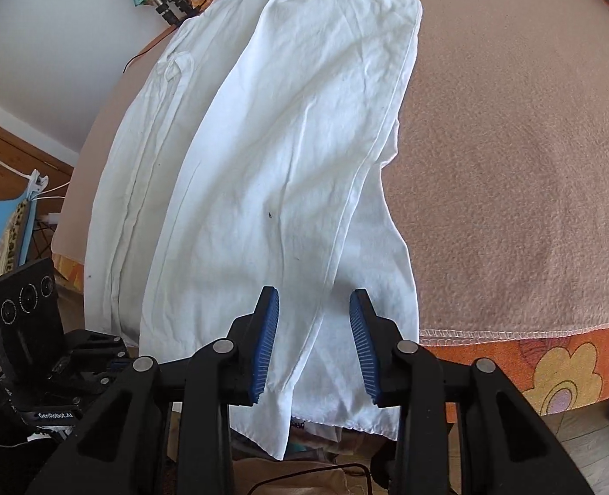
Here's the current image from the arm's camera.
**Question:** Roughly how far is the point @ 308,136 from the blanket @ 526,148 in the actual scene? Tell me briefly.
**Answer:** I'd say 12.8 centimeters.

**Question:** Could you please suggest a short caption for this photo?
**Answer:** Gripper above folded white fabric

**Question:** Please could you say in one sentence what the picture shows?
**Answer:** The picture shows a black two-fingered gripper with blue pads held open over the end of a white cloth that is draped across a brownish-pink covered surface.

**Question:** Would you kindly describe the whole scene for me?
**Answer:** A white piece of fabric lies in loose folds over a brownish-pink cover, with its lower end hanging past the edge. Two black gripper fingers with blue ridged inner pads reach in from the bottom, and another black mechanical device is at the lower left. An orange flowered cloth shows beneath the cover, and cables and other items are visible at the left.

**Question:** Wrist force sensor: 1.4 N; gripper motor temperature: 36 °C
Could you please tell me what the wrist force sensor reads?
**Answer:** 1.4 N

